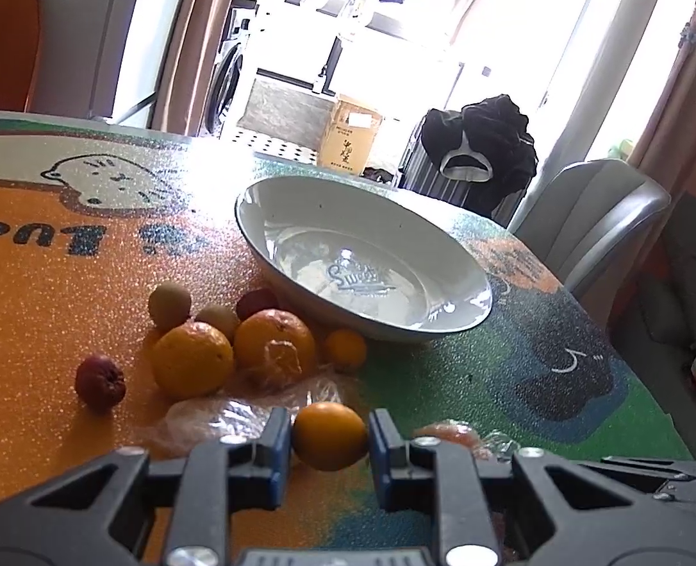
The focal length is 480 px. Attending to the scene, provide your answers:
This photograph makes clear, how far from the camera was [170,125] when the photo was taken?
4.095 ft

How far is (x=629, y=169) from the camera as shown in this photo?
50.98 inches

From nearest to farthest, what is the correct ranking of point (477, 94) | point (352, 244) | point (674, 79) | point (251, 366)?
point (251, 366)
point (352, 244)
point (674, 79)
point (477, 94)

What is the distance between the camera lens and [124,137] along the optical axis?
1.512 feet

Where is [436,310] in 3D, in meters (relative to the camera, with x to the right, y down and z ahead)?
(0.068, 0.020, 0.360)

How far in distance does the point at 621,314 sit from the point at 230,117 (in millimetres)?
2086

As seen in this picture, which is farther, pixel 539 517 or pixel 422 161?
pixel 422 161

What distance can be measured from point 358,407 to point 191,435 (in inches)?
4.15

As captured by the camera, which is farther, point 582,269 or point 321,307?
point 582,269

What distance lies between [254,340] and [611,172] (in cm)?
147.5

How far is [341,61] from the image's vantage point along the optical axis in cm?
281.1

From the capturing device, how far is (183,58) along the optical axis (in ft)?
3.776

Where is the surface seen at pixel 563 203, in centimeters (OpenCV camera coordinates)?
(71.1, -26.9, 144.8)

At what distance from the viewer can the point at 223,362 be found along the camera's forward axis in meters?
0.214

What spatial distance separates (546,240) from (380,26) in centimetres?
180.3

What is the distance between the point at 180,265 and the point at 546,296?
0.386 meters

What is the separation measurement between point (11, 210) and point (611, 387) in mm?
530

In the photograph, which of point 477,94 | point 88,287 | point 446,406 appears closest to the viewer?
point 88,287

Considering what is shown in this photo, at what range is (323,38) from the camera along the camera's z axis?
2.748 m

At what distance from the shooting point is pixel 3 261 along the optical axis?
0.244 m

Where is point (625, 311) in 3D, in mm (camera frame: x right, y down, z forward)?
(1075, 97, 1618)

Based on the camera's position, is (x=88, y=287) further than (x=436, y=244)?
No

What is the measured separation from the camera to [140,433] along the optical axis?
7.64 inches
